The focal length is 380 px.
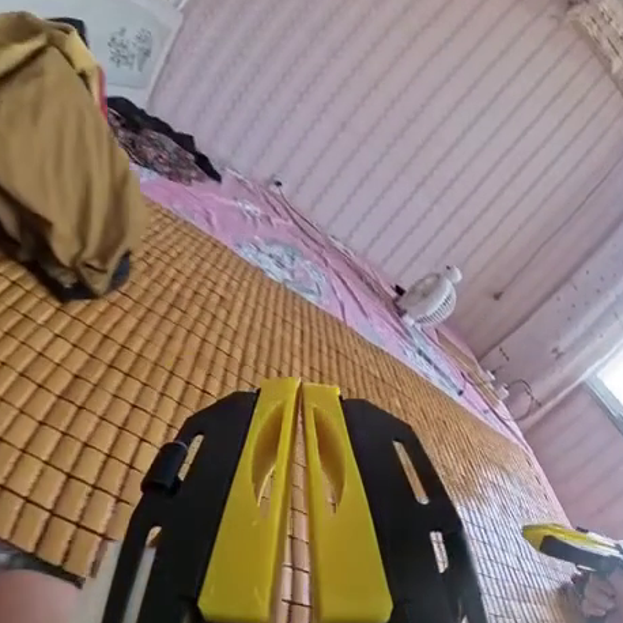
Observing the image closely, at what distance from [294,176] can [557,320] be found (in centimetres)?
172.3

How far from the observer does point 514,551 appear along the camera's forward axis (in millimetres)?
644

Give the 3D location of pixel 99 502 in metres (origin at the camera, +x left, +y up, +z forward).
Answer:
(0.183, -0.156, 0.269)

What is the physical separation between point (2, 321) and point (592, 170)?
2565mm

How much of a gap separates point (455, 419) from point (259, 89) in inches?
69.61

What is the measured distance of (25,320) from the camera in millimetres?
370

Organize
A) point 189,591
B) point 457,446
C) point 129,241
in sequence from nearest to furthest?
1. point 189,591
2. point 129,241
3. point 457,446

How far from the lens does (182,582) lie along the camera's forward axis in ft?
0.181

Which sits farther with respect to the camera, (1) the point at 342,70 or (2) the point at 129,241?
(1) the point at 342,70

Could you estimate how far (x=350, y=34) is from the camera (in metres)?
1.640

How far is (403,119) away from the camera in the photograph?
1834mm

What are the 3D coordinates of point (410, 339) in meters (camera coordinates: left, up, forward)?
(-0.354, -0.095, 1.350)

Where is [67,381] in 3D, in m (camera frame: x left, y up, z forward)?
(0.256, -0.065, 0.349)

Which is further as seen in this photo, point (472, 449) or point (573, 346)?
point (573, 346)

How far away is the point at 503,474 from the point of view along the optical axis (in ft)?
3.134

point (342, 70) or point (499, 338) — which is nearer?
point (342, 70)

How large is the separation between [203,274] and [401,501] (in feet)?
2.336

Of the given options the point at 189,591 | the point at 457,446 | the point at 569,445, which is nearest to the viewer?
the point at 189,591

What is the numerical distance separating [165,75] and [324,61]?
805mm

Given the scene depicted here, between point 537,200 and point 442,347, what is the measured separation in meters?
1.129

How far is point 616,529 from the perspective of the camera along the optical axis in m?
1.182

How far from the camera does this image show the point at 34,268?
437 mm

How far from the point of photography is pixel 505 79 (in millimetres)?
1657
